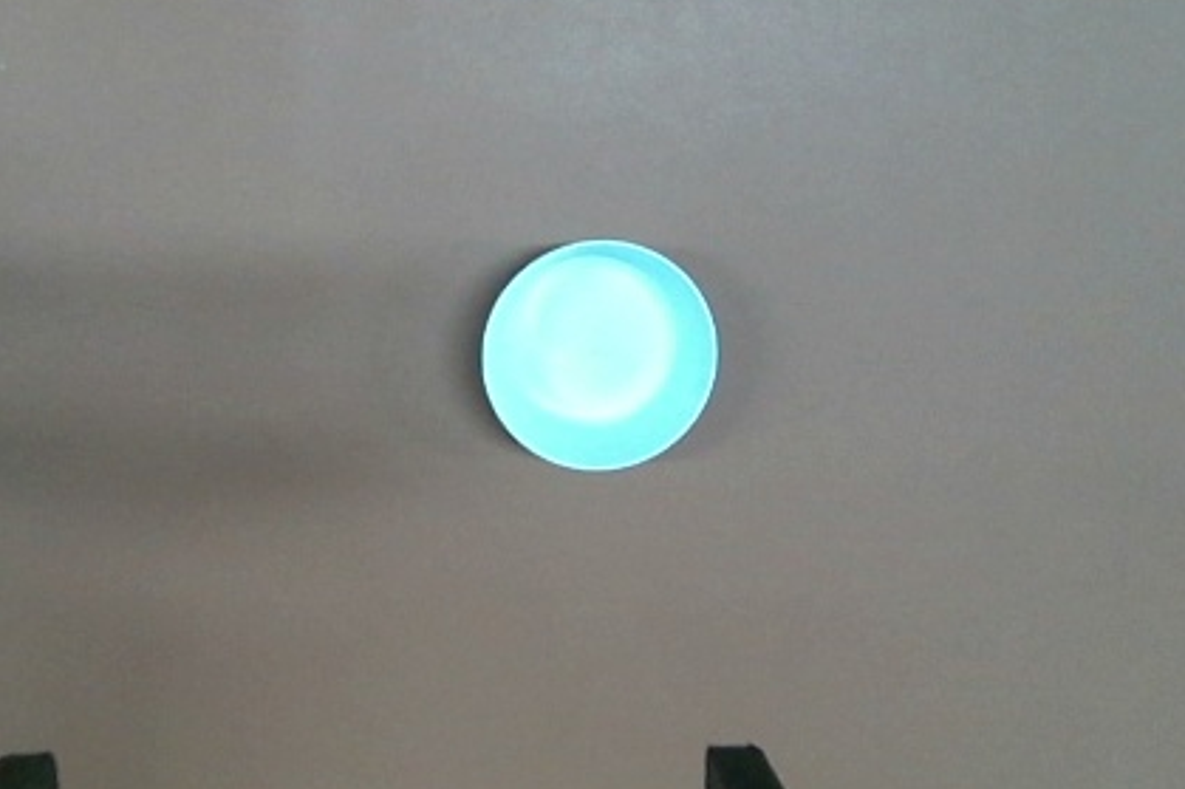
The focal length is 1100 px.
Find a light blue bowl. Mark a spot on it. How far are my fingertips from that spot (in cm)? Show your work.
Where the fingertips would meet: at (384, 767), depth ≈ 16.4 cm
Light blue bowl: at (603, 343), depth ≈ 58.6 cm
Forward = object depth − fingertip depth = 58.6 − 16.4 = 42.2 cm
Right of the fingertips ≈ 8.9 cm
Down from the fingertips ≈ -7.3 cm
Total distance = √(forward² + right² + down²) = √(42.2² + 8.9² + (-7.3)²) = 43.7 cm
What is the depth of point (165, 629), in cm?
63.2
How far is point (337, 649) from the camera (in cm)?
63.3
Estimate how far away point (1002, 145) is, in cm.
56.6
